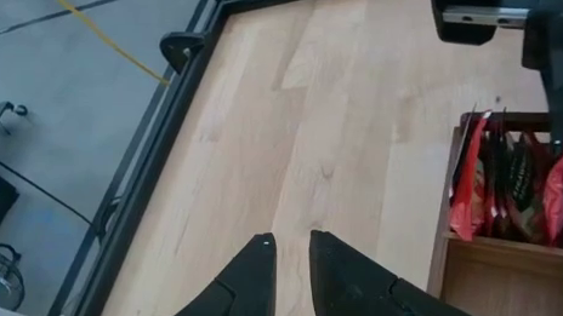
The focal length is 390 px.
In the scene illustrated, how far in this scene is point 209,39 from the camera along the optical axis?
1.736 feet

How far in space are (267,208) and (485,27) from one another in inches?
8.57

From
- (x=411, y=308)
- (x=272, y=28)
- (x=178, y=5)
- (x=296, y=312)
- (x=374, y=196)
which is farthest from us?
(x=178, y=5)

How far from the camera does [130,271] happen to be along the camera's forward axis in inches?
14.91

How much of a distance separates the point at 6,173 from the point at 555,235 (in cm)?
266.8

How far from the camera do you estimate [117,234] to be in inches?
15.21

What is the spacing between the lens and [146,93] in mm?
2148

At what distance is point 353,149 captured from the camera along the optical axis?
364mm

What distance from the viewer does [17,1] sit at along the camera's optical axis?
3552 mm

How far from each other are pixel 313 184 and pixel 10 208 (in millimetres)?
2278

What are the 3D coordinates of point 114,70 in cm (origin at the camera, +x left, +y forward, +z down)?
(104.5, 240.1, -54.5)

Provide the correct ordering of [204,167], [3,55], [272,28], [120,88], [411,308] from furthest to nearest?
[3,55]
[120,88]
[272,28]
[204,167]
[411,308]

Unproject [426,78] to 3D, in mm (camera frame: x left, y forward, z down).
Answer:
(-133, 377, -74)

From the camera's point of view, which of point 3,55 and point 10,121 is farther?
point 3,55

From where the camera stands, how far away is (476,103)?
0.34 meters

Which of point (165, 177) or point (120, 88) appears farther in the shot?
point (120, 88)

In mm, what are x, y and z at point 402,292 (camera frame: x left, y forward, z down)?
(-21, 70, 24)

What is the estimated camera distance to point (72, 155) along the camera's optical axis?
2.07m

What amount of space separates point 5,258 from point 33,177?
0.51 m

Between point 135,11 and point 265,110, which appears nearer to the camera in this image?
point 265,110

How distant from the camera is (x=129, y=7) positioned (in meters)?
2.80
